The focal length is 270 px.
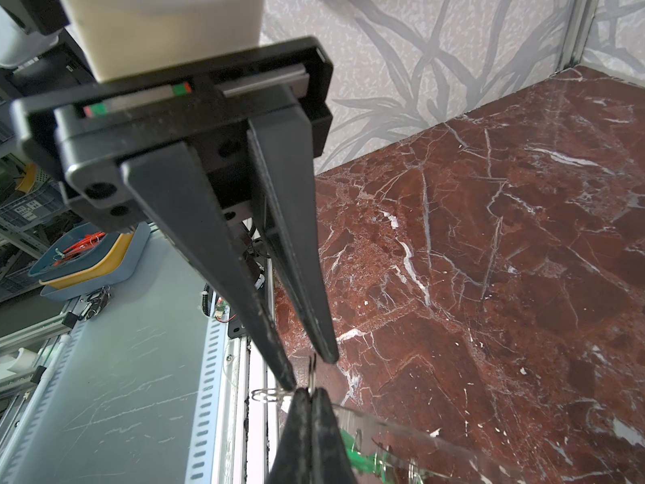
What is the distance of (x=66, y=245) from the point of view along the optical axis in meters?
0.711

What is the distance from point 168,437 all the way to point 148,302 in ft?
0.928

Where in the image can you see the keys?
[352,455]

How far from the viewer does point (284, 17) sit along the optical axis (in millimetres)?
519

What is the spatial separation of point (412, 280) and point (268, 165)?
366mm

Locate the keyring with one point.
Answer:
(266, 395)

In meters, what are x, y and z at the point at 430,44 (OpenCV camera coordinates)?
(0.226, -0.391, 0.592)

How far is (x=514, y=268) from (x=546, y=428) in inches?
6.88

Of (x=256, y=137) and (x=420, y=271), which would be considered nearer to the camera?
(x=256, y=137)

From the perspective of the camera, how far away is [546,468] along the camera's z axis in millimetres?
256

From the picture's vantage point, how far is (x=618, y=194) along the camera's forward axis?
0.396m

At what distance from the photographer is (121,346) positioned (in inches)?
20.15

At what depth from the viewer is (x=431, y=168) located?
1.801ft

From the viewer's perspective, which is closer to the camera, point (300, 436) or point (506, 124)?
point (300, 436)

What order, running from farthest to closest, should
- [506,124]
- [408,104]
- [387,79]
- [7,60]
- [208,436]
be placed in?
1. [408,104]
2. [387,79]
3. [506,124]
4. [208,436]
5. [7,60]

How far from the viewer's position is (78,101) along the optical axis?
0.248 feet

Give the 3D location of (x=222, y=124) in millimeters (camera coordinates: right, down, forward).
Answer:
(-31, -34, 83)

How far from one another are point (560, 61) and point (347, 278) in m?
0.692

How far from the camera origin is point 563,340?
0.312 metres

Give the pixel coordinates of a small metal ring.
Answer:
(312, 375)
